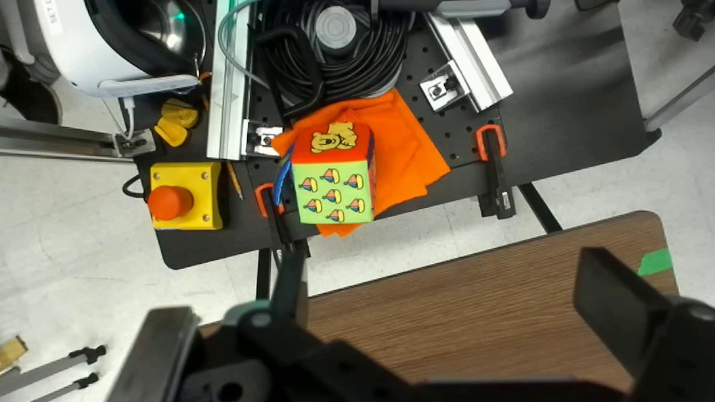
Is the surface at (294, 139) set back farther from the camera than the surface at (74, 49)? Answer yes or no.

yes

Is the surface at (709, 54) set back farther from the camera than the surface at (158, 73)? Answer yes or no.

yes

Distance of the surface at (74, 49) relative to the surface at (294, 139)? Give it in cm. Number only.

23.2

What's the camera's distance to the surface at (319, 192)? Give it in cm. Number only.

50.4

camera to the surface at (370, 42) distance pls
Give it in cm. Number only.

54.2

